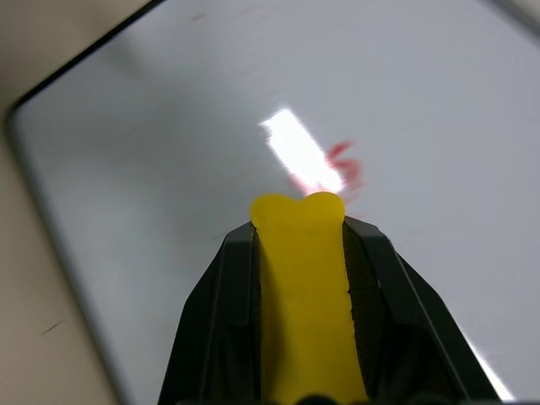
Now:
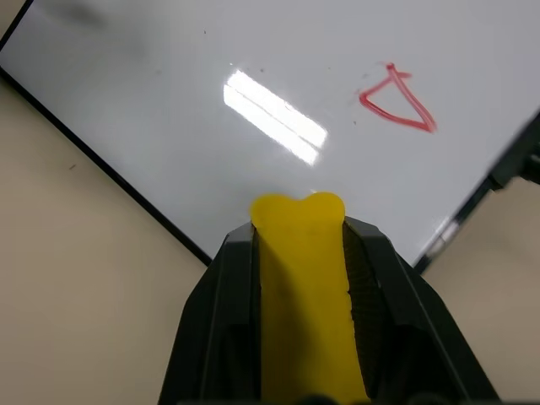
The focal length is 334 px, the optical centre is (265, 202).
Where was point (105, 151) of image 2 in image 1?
[109, 324]
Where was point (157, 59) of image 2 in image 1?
[223, 225]
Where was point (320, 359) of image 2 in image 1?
moved
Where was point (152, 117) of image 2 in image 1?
hidden
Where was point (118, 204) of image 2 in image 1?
out of view
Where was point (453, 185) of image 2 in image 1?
out of view
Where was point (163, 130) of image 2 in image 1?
hidden
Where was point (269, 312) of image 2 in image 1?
moved
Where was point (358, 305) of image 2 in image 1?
on the gripper
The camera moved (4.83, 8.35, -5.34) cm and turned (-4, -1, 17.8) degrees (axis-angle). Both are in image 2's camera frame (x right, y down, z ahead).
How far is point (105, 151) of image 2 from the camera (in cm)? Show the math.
In image 1: (109, 324)
Lens distortion: small
Without the rotation = (109, 324) rotated by (4, 1, -17.8) degrees = (160, 337)
Disparity in y = 337 − 151 = 186 px
Pixels from centre = 337 − 202 = 135 px
Depth = (focal length × move down − pixels from centre × move ahead) ÷ disparity = (334 × 8.35 − 135 × (-5.34)) ÷ 186 = (2788.9 − (-720.9)) ÷ 186 = 3509.8 ÷ 186 = 18.9 cm
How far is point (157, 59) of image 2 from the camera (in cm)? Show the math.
In image 1: (223, 225)
Lens distortion: small
Without the rotation = (223, 225) rotated by (4, 1, -17.8) degrees = (234, 213)
Disparity in y = 213 − 59 = 154 px
Pixels from centre = 213 − 202 = 11 px
Depth = (focal length × move down − pixels from centre × move ahead) ÷ disparity = (334 × 8.35 − 11 × (-5.34)) ÷ 154 = (2788.9 − (-58.74)) ÷ 154 = 2847.64 ÷ 154 = 18.5 cm
